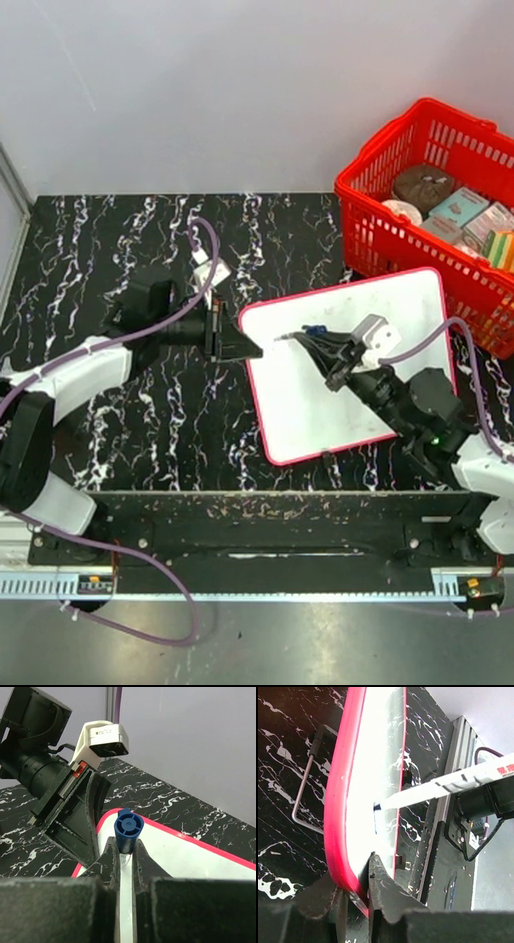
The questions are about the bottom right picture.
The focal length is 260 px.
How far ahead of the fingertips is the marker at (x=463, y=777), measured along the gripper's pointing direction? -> The marker at (x=463, y=777): 0.022 meters.
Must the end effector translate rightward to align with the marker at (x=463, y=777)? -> Yes
